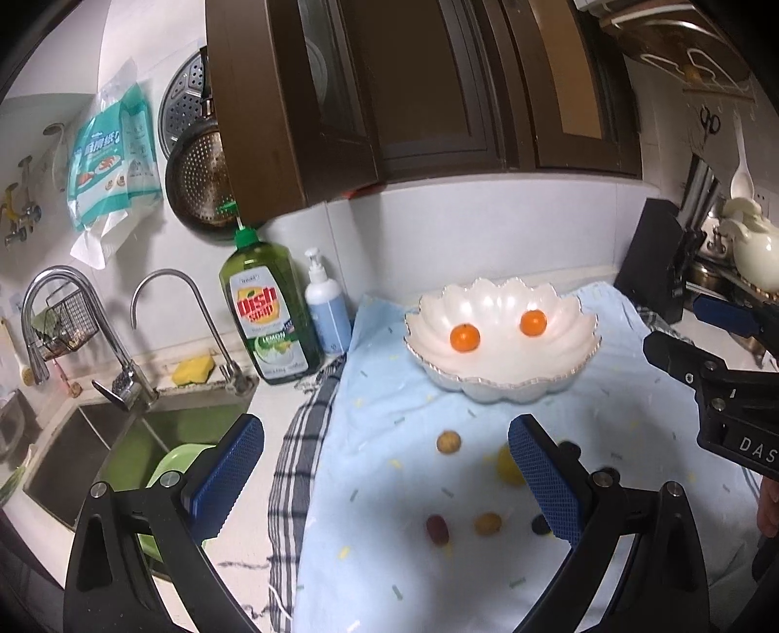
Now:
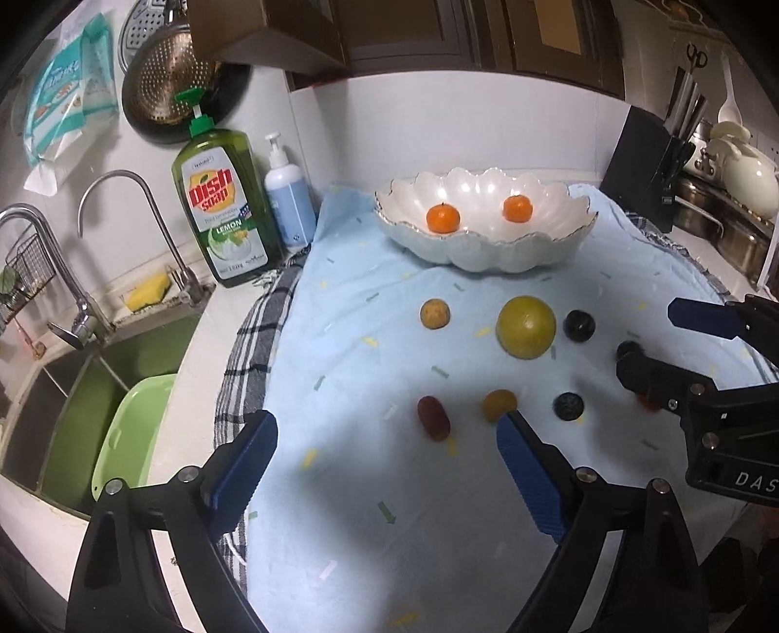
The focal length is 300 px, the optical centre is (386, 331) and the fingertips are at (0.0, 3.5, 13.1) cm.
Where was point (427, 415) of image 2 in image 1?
[433, 528]
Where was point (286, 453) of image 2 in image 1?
[326, 546]
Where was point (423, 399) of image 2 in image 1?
[431, 516]
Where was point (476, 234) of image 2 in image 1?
[486, 381]
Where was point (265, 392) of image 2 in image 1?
[309, 495]
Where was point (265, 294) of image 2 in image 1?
[306, 404]
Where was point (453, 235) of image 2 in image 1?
[470, 368]
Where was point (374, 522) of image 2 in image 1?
[388, 598]
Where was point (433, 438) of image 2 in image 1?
[436, 544]
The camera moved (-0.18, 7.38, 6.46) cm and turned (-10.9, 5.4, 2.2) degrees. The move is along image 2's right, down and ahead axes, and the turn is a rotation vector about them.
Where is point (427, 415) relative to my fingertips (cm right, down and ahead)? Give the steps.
In image 1: (433, 528)
Lens distortion: too large to triangulate
Depth ≈ 18.7 cm
Right of the camera ≈ 2.7 cm
Down from the camera ≈ 5.4 cm
From the fingertips = (right, down, depth) − fingertips = (2.7, 5.4, 18.7) − (0.0, 3.5, 13.1) = (2.7, 1.9, 5.6) cm
Is that point where the fingertips would close? no
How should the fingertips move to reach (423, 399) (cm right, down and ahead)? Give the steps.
In image 1: (431, 516)
Lens distortion: too large to triangulate
Depth ≈ 19.6 cm
Right of the camera ≈ 2.5 cm
Down from the camera ≈ 4.6 cm
From the fingertips = (right, down, depth) − fingertips = (2.5, 4.6, 19.6) − (0.0, 3.5, 13.1) = (2.5, 1.1, 6.5) cm
Is that point where the fingertips would close? no
